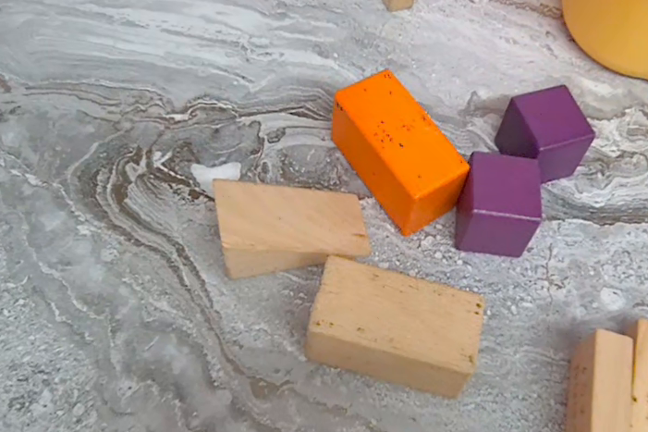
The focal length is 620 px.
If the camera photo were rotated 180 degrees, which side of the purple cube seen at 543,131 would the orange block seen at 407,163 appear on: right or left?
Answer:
right
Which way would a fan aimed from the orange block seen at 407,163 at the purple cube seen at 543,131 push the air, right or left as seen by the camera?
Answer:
right
